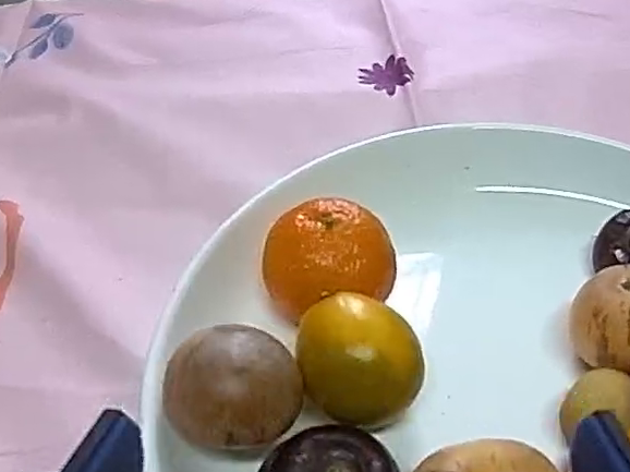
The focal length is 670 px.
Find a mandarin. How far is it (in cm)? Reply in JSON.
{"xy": [328, 256], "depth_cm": 21.7}
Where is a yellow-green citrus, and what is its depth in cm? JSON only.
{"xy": [358, 360], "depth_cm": 19.0}
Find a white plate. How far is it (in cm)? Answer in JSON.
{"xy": [497, 202], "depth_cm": 27.6}
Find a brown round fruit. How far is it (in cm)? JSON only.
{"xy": [232, 387], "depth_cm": 17.8}
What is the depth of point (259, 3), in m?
0.424
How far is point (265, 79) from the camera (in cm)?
35.5
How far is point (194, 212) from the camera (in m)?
0.283
